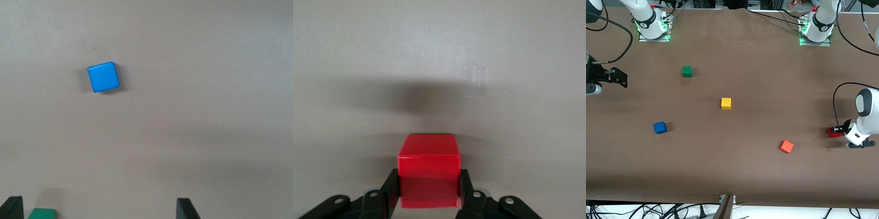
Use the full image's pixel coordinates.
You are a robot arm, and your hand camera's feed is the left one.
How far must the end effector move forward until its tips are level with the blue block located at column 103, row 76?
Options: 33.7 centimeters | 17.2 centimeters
33.7 centimeters
